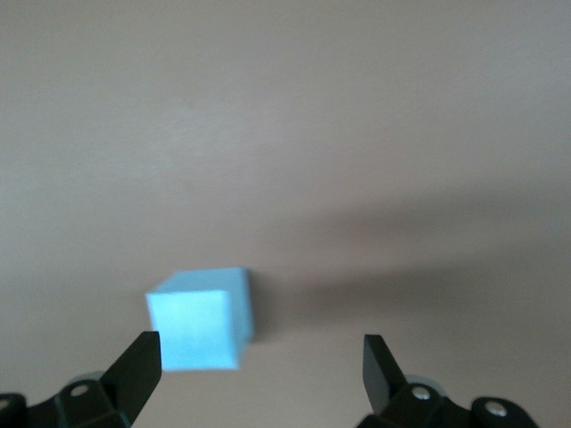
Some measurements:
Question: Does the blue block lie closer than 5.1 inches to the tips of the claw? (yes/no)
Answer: Yes.

